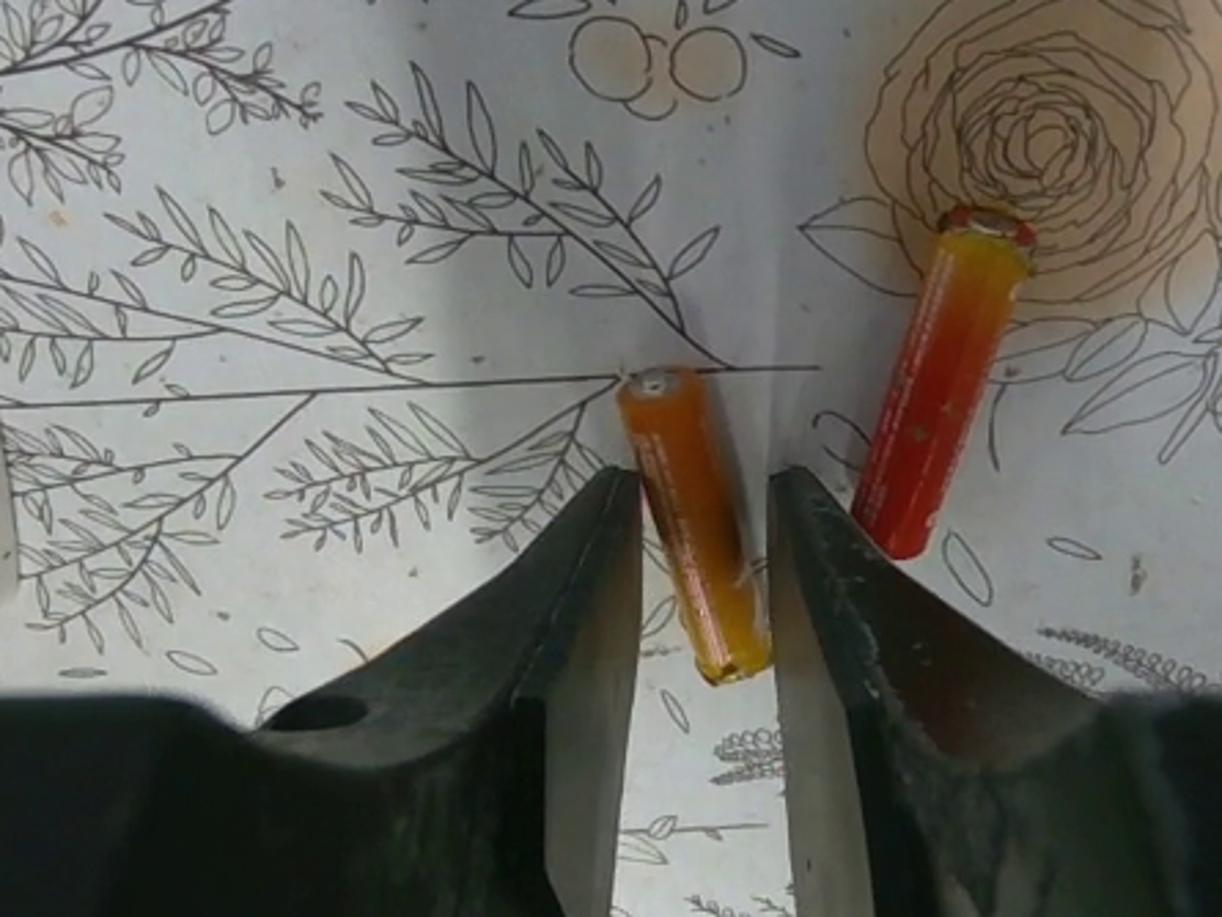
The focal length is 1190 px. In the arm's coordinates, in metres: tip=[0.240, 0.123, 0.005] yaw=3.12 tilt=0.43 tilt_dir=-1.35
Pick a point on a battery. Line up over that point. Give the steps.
Battery: pixel (660, 396)
Where the gripper would land: (702, 494)
Offset right in the picture ≈ -0.005 m
Offset up in the picture ≈ 0.014 m
Picture right, in the arm's axes = (cos(yaw), sin(yaw)) = (cos(3.12), sin(3.12)) = (-1.000, 0.022)
Picture up, in the arm's axes = (-sin(yaw), cos(yaw)) = (-0.022, -1.000)
Move = offset right · picture right + offset up · picture up = -0.005 · (-1.000, 0.022) + 0.014 · (-0.022, -1.000) = (0.005, -0.014) m
New position = tip + move = (0.240, 0.123) + (0.005, -0.014) = (0.245, 0.109) m
Distance to move = √(0.005² + (-0.014)²) = 0.015 m
Already lined up (within 0.02 m)? 0.015 < 0.02, so yes
